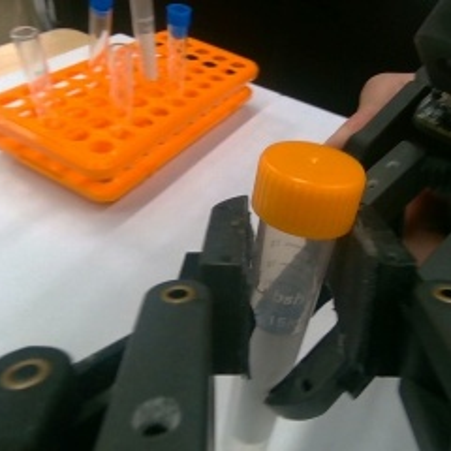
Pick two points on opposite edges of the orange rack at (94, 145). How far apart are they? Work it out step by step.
Real size ≈ 24.0 cm
Opposite edges: (19, 161), (256, 70)
Size in pixels = √((256 - 19)² + (161 - 70)²) = 254 px
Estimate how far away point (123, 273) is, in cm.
27.1
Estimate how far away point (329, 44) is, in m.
0.911
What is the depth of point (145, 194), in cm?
33.0
